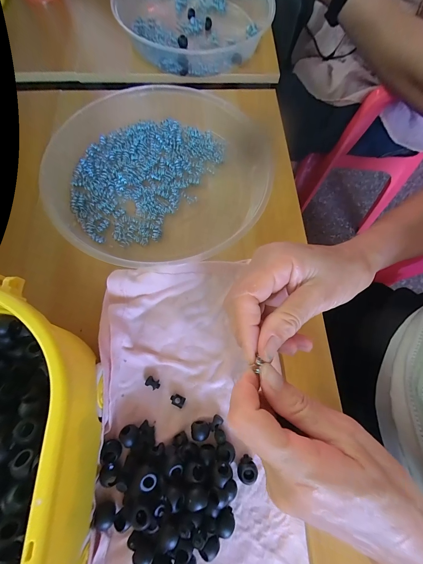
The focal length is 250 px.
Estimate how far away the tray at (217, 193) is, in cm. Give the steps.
Endpoints: (38, 175), (273, 175)
True size ≈ 26.7 cm
Apparent size = 273 - 38 = 235 px
Depth = focal length × true size / apparent size = 250 × 26.7 / 235 = 28.4 cm
